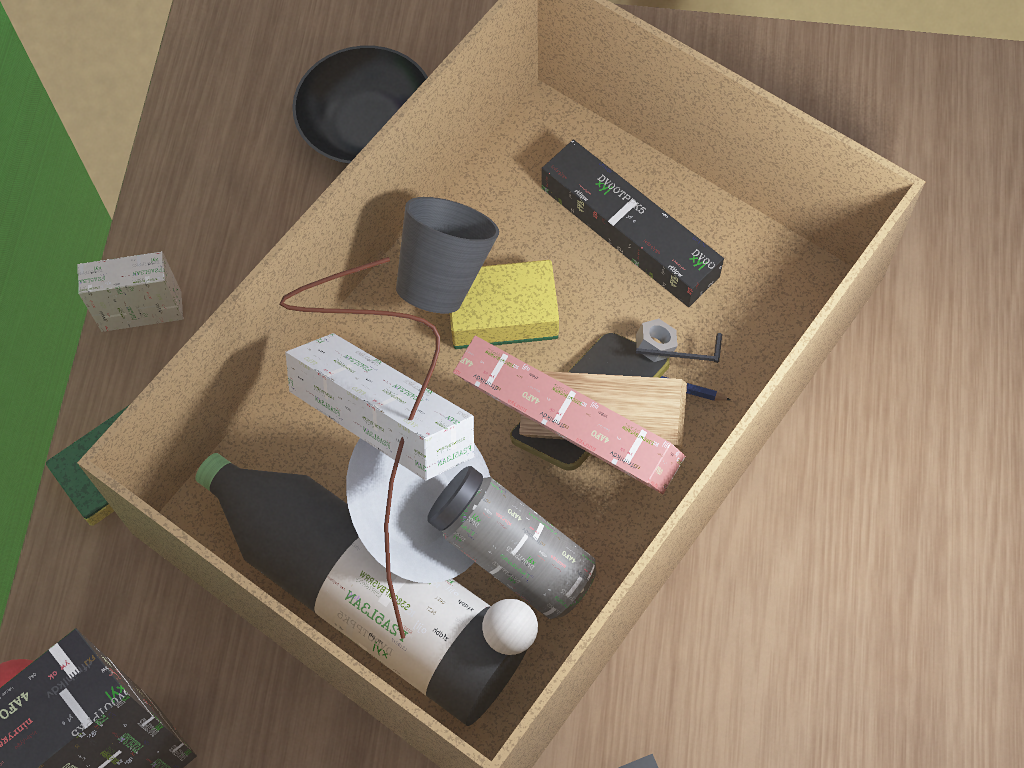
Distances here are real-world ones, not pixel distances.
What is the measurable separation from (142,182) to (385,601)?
0.525 meters

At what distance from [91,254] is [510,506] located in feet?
3.532

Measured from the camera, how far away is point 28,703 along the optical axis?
1.020 metres

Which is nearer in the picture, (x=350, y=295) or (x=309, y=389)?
(x=309, y=389)

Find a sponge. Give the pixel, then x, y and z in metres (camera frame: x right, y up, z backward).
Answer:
(508, 306), at (-0.003, 0.070, -1.346)

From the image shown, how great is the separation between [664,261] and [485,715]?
17.18 inches

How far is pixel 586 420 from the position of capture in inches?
46.77

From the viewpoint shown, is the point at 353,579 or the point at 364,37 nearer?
the point at 353,579

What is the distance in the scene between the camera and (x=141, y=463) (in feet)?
4.039

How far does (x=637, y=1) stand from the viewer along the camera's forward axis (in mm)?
2528

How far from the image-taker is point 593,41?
1.379 meters

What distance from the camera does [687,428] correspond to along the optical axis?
4.386ft

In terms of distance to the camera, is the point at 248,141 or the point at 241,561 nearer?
the point at 241,561

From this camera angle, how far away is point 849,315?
1329 millimetres

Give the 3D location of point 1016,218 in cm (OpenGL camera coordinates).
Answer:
(47.9, 15.7, -142.3)

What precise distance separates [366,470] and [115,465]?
0.200 metres

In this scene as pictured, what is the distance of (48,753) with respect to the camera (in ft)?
3.298

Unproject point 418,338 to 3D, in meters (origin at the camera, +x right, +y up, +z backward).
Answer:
(-0.086, 0.042, -1.379)
